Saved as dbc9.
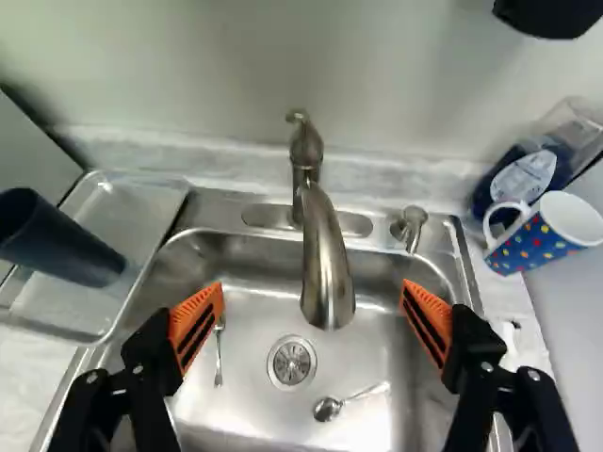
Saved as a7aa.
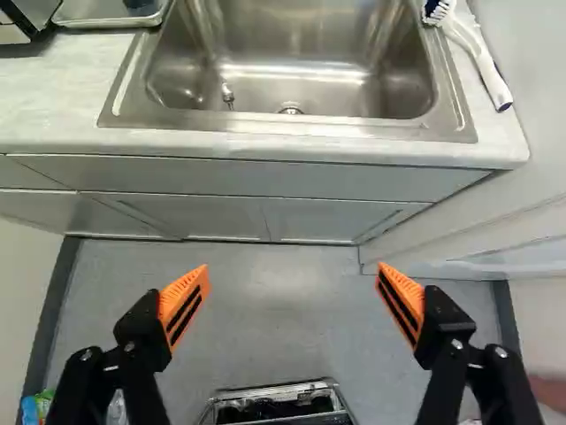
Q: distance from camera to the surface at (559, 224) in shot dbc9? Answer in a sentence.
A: The estimated depth of the surface at (559, 224) in shot dbc9 from the camera is 0.293 m.
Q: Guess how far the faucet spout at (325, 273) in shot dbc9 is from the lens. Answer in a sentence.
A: The camera is separated from the faucet spout at (325, 273) in shot dbc9 by 0.192 m.
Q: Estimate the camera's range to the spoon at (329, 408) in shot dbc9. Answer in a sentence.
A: The spoon at (329, 408) in shot dbc9 sits 0.475 m from the camera.
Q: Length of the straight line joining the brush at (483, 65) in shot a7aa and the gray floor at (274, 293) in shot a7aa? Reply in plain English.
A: Straight-line distance, the brush at (483, 65) in shot a7aa to the gray floor at (274, 293) in shot a7aa: 1.051 m.
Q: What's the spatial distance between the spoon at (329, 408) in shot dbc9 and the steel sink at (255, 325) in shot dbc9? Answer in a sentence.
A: Going straight from the spoon at (329, 408) in shot dbc9 to the steel sink at (255, 325) in shot dbc9 covers 0.240 m.
